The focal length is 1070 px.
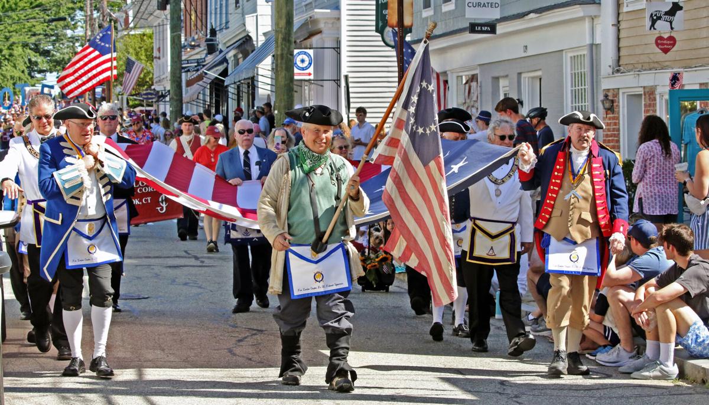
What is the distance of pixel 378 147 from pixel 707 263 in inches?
100

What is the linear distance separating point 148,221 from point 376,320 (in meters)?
2.40

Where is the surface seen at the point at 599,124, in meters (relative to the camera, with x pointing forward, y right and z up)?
(7.76, 1.78, 0.57)

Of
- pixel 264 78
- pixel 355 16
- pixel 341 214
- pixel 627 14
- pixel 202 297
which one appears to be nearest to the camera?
pixel 341 214

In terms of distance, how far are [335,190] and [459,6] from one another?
1615 cm

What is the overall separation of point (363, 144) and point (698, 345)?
1114cm

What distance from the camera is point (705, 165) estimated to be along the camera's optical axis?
830 cm

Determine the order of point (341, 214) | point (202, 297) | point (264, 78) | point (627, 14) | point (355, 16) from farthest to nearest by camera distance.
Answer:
point (264, 78) > point (355, 16) > point (627, 14) > point (202, 297) > point (341, 214)

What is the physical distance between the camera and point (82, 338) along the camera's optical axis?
362 inches

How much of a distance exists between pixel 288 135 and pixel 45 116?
5008 mm

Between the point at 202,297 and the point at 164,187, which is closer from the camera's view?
the point at 164,187

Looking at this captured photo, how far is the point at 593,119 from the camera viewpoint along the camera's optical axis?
7.74m

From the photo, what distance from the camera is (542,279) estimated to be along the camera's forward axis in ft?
30.1

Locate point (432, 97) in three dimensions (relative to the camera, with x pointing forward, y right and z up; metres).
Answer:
(7.43, 0.54, 0.73)

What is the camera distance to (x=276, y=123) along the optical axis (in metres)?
15.7

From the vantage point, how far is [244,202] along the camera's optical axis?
1006 centimetres

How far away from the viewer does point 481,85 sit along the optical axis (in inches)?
907

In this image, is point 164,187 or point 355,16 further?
point 355,16

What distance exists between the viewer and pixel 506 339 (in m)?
9.35

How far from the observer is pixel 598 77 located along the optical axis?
700 inches

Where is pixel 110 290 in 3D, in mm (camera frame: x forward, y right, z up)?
(7750, -1775, -637)

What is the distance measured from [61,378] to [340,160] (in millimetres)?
2532
